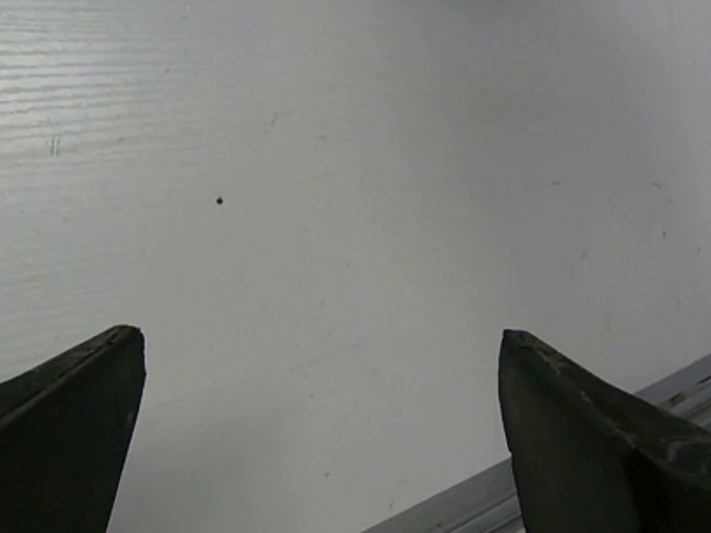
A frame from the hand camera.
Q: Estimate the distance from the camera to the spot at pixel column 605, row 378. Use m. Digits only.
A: 0.463
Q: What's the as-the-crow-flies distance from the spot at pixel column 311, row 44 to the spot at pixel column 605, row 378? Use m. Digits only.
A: 0.297
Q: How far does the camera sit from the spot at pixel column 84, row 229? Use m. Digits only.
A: 0.262
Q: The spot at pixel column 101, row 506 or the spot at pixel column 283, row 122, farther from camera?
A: spot at pixel column 283, row 122
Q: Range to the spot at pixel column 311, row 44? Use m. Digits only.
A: 0.325
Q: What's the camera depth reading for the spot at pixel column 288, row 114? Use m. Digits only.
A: 0.317
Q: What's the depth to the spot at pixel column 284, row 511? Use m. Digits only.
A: 0.314
